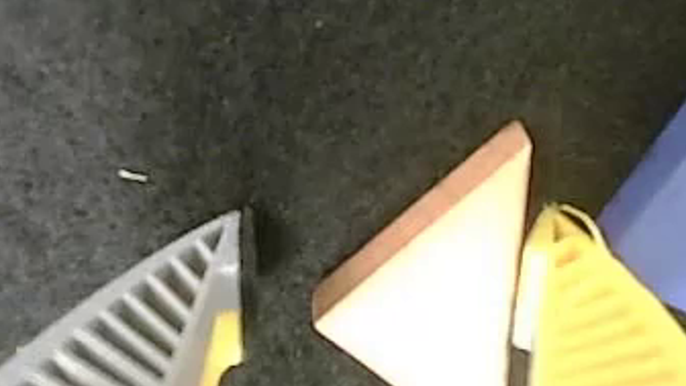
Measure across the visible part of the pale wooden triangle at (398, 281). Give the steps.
Actual span ≈ 2.3 cm
Edge pixels: (332, 275), (514, 294)
Span in pixels = sqrt((514 - 332)^2 + (294 - 275)^2) = 183 px
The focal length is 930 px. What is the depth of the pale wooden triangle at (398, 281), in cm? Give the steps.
Distance from the camera = focal length * actual span / span in pixels = 930 * 2.3 / 183 = 11.7 cm
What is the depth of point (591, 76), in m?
0.10
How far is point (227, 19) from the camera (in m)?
0.10
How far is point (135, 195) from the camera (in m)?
0.11
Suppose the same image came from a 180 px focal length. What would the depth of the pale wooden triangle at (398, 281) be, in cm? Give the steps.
Distance from the camera = focal length * actual span / span in pixels = 180 * 2.3 / 183 = 2.3 cm
